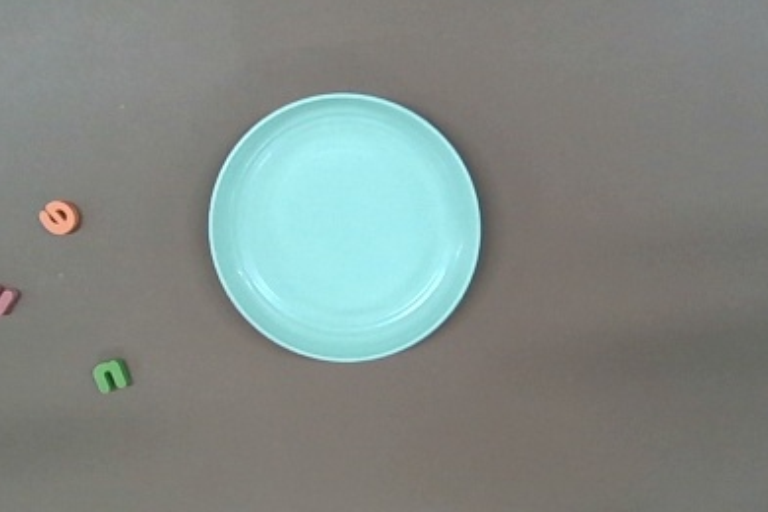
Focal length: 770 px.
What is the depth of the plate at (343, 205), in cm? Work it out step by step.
Actual span ≈ 19.8 cm
Edge pixels: (209, 227), (479, 227)
Span in the image = 479 - 209 = 270 px
Depth = focal length × actual span / span in the image = 770 × 19.8 / 270 = 56.5 cm
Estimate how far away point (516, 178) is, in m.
0.57
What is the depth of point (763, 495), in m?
0.62
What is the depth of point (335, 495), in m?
0.63
